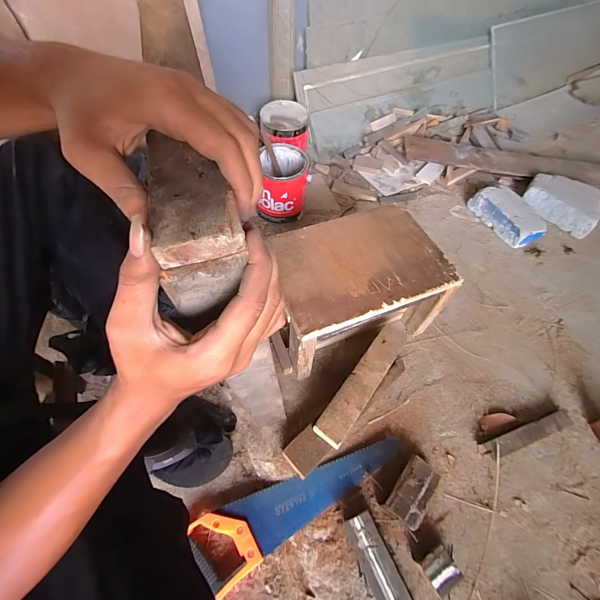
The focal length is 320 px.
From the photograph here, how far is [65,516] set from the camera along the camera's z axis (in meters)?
0.243

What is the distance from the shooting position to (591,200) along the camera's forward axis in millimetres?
948

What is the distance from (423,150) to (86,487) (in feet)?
3.993

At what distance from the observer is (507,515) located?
56.3 centimetres

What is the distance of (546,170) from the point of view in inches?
42.04

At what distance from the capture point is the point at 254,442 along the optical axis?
621 mm

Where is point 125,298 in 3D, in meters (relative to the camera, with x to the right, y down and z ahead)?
(-0.099, -0.001, 0.178)

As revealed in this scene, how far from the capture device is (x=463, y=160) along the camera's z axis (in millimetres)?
1067

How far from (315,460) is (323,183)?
2.667ft

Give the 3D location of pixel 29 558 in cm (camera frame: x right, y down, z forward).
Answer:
(-20.7, 19.8, 24.2)

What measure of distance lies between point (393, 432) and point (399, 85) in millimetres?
1171

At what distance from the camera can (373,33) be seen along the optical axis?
104.4cm

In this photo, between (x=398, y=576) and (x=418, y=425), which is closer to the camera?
(x=398, y=576)

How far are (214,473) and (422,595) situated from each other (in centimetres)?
39.5

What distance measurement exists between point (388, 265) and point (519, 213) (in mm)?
600

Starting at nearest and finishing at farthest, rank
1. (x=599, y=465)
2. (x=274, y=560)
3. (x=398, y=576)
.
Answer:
(x=398, y=576) < (x=274, y=560) < (x=599, y=465)

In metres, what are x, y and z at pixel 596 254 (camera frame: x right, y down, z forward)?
(0.871, -0.135, 0.926)

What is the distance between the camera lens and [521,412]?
66.0 cm

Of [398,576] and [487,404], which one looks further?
[487,404]

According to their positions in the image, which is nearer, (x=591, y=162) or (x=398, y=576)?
(x=398, y=576)

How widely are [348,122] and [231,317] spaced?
1.098 metres

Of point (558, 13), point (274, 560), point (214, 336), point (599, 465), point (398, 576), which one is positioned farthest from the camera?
point (558, 13)

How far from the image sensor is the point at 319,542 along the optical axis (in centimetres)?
53.6
